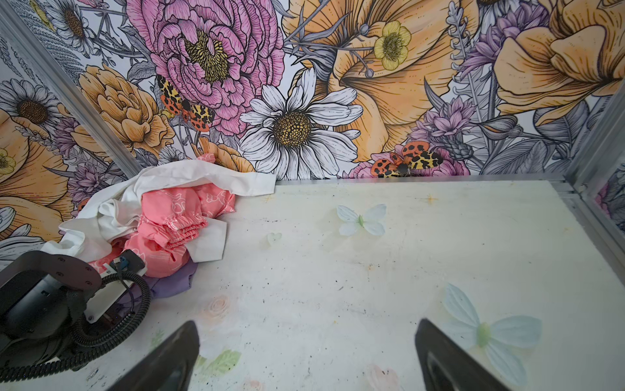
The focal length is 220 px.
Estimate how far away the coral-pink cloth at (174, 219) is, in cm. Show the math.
Physical size ≈ 13.3 cm
Opposite edges: (145, 193), (194, 238)
Size in the image = sqrt((194 - 145)^2 + (238 - 193)^2) = 67 px
Distance = focal length * physical size / size in the image = 220 * 13.3 / 67 = 43.7 cm
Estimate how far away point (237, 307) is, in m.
0.381
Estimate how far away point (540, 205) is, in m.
0.377
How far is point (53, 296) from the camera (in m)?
0.222
